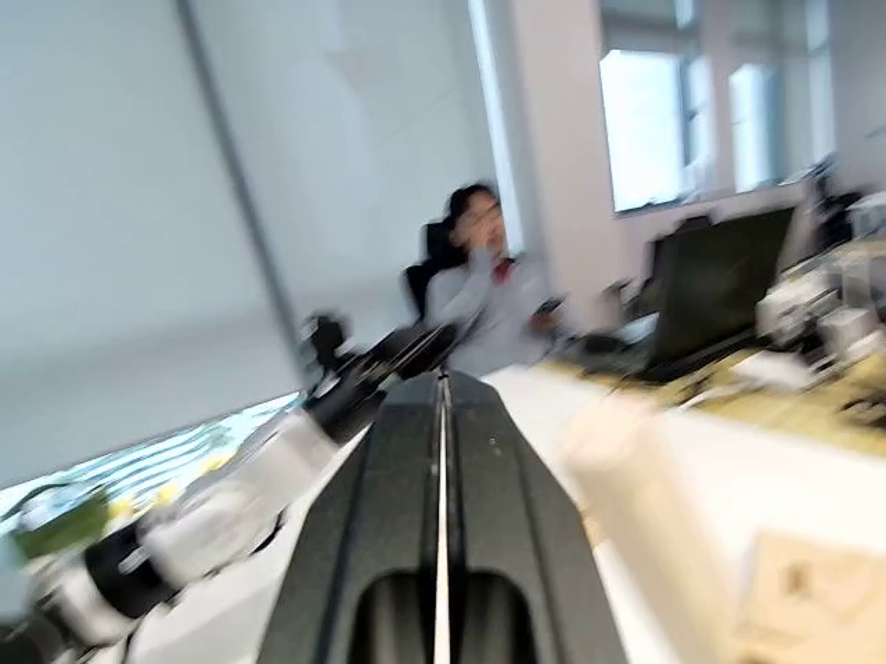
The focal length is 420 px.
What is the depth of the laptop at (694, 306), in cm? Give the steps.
Actual size: about 34.6 cm
Edges: (637, 376), (776, 210)
Apparent size = sqrt((776 - 637)^2 + (376 - 210)^2) = 217 px
Depth = focal length * actual size / apparent size = 420 * 34.6 / 217 = 67.0 cm
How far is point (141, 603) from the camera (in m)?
0.270
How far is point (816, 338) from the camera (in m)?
0.583
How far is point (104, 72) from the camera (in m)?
1.253
